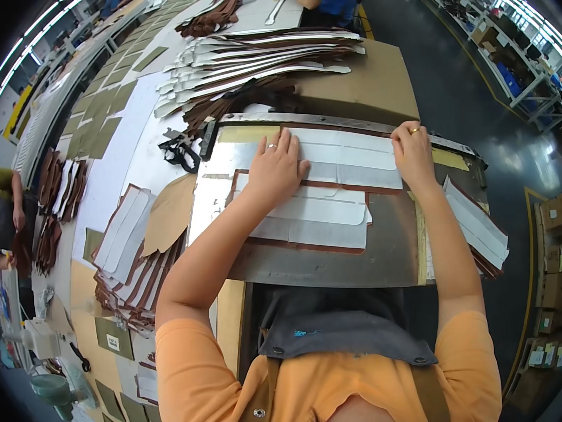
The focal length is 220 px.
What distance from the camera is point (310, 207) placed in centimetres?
34.4

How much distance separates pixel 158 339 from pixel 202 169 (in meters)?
0.29

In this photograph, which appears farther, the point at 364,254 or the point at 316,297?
the point at 316,297

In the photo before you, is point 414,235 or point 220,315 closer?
point 414,235

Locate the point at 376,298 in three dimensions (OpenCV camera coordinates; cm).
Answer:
(22.8, 21.1, 45.4)

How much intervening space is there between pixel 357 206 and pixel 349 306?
242 mm

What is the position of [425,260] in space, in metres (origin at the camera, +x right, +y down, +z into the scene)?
(0.252, 0.084, 0.309)

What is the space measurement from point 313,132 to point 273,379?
0.39 meters

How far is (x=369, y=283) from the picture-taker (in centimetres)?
31.0

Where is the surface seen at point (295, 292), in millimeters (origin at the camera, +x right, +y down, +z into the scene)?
(32, 186, 467)

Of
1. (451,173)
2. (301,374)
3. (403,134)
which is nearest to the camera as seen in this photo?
(301,374)

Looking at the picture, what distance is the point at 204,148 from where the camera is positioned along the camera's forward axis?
0.38 meters

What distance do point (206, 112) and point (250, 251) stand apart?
1.351 ft

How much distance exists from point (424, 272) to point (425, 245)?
4.8 centimetres

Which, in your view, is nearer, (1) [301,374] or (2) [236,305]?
(1) [301,374]

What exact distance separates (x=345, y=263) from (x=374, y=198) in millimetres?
122

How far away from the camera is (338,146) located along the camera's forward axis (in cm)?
37.0

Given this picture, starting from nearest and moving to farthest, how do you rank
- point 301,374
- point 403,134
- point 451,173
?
point 301,374, point 403,134, point 451,173

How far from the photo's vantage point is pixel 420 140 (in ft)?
0.95

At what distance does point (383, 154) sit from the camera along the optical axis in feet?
1.20

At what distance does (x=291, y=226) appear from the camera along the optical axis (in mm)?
338

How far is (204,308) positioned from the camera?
28.5cm

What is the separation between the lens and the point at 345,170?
35.9 centimetres
